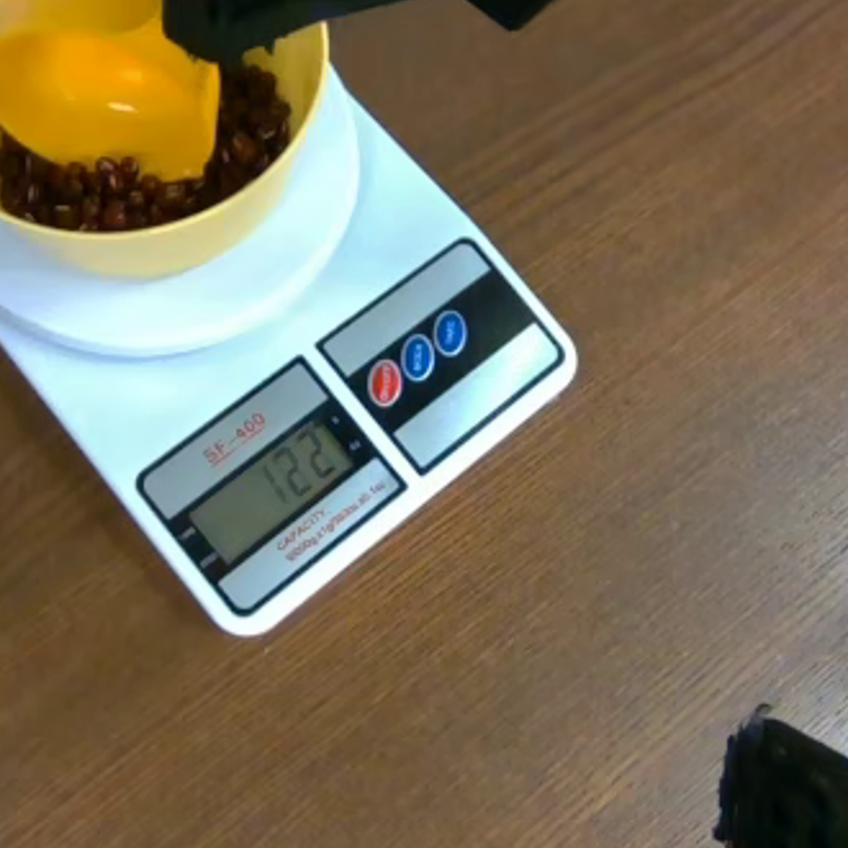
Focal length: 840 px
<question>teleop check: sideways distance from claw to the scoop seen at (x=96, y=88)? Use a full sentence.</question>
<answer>I need to move sideways to line up with the scoop seen at (x=96, y=88), and the move is 70 mm to the left.</answer>
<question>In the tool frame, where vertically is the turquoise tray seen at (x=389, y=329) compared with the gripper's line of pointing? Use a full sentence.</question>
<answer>I don't see the turquoise tray anywhere in the frame.</answer>
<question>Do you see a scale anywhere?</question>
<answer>yes</answer>
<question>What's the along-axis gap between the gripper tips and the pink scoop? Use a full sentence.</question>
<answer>I'd need a view that shows the pink scoop, and this one doesn't.</answer>
